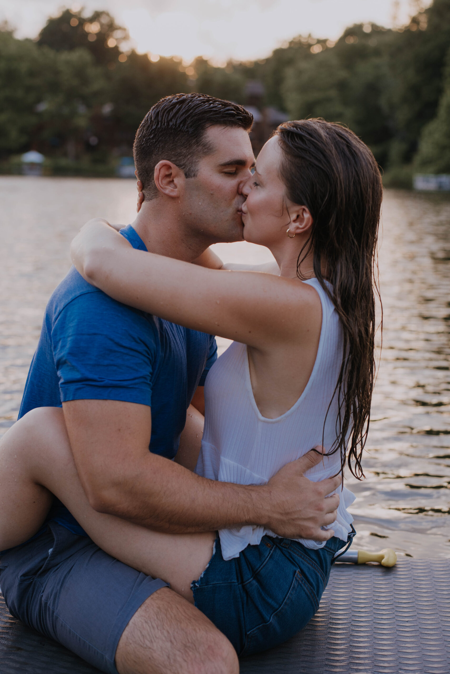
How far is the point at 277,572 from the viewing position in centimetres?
236

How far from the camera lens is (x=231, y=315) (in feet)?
7.22

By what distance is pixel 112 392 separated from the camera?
2174 mm

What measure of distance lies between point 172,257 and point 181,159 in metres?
0.45

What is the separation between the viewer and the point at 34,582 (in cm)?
243

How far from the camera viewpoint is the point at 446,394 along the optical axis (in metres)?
7.55

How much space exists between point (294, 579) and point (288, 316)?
95 cm

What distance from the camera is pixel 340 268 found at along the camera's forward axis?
7.65ft

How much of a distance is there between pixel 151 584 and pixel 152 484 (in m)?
0.34

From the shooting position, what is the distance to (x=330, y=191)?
2291 millimetres

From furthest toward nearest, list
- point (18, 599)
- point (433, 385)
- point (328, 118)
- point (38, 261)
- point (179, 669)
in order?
1. point (328, 118)
2. point (38, 261)
3. point (433, 385)
4. point (18, 599)
5. point (179, 669)

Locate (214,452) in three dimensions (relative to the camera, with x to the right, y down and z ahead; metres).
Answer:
(-0.04, 0.44, 2.54)

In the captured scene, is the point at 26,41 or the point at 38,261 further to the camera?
the point at 26,41

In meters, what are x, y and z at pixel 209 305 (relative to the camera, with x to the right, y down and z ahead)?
(-0.05, -0.10, 2.19)

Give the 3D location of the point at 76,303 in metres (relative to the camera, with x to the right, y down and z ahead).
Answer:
(-0.51, -0.12, 2.31)

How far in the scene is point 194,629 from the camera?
6.93 ft

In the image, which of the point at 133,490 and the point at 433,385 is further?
the point at 433,385

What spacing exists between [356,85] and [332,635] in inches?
2899

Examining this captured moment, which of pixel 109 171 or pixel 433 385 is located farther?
pixel 109 171

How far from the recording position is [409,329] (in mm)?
10508

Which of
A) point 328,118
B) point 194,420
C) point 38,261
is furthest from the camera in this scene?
point 328,118

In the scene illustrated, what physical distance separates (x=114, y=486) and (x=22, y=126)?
77485 millimetres

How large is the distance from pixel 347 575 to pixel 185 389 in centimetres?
135
